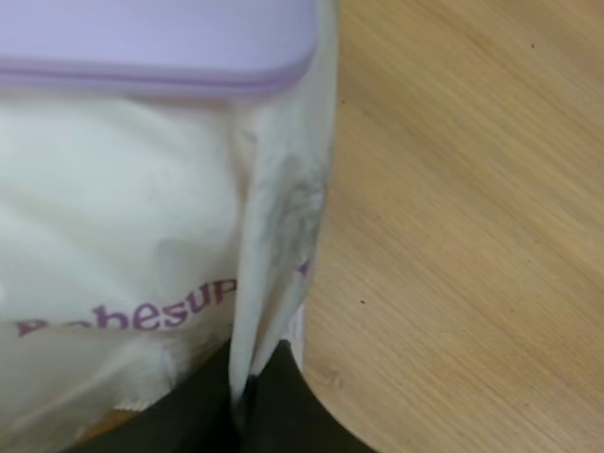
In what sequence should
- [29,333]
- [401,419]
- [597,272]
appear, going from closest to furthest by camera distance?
[29,333], [401,419], [597,272]

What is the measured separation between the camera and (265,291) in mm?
108

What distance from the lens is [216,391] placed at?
0.085 m

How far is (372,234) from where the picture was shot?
176mm

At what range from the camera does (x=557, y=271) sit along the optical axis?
200 mm

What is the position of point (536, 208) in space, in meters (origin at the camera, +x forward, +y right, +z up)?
(0.214, 0.112, 0.009)

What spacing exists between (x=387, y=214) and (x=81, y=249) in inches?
4.49

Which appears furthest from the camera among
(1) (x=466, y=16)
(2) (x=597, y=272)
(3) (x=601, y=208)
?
(1) (x=466, y=16)

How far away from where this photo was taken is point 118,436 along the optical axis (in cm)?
6.6

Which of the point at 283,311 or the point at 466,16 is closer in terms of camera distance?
the point at 283,311

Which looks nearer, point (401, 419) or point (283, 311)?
point (283, 311)

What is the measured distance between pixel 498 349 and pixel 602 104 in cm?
19.6

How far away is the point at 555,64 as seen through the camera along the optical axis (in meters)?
0.280

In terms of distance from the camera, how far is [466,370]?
0.162 m

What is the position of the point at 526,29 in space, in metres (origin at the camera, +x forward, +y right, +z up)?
(0.288, 0.143, 0.125)

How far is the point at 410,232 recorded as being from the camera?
0.183 meters

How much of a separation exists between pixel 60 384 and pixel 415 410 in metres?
0.107

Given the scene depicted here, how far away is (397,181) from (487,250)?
0.159 ft

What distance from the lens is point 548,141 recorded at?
241 millimetres

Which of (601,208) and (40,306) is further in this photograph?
(601,208)

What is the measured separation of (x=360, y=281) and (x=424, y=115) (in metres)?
0.098

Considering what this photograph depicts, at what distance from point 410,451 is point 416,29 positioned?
8.26 inches

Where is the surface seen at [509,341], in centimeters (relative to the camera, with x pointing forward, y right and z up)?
(17.4, 8.1, -4.5)
